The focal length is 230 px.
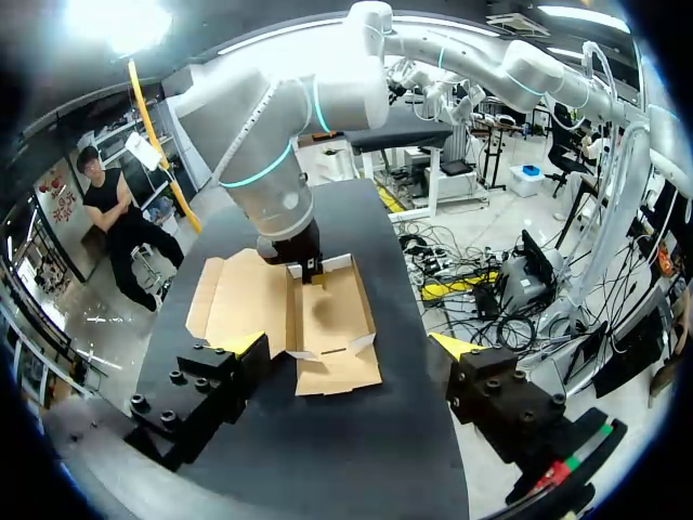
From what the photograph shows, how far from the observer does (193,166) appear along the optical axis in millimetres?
3185

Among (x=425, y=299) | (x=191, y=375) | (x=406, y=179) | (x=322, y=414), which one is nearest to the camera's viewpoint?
(x=191, y=375)

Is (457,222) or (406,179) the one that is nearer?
(457,222)

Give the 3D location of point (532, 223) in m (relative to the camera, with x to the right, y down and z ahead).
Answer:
(1.695, -0.283, 1.597)

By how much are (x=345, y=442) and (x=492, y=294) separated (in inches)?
44.46

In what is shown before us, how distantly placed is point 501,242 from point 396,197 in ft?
3.413

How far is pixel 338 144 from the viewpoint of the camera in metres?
3.567

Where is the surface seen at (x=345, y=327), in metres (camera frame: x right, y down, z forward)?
(-0.004, 0.131, 0.396)

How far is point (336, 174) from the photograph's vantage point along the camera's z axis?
230.5cm

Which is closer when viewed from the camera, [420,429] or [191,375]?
[191,375]

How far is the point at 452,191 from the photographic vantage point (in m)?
1.767

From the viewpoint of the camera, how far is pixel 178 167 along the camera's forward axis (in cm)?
290.3

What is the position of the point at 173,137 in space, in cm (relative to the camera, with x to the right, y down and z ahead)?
(-294.1, -197.8, 262.7)

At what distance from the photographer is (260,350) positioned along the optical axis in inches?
3.86

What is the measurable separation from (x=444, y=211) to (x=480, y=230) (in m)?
0.367

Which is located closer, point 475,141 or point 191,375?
point 191,375

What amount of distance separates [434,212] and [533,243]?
3.483 ft

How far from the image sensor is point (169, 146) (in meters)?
2.667

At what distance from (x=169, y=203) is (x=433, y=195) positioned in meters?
3.442

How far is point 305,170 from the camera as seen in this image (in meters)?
3.026

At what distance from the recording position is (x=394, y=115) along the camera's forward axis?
65.34 inches

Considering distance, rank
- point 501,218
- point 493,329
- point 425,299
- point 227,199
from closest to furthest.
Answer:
point 493,329, point 425,299, point 501,218, point 227,199

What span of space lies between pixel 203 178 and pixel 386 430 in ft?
15.053
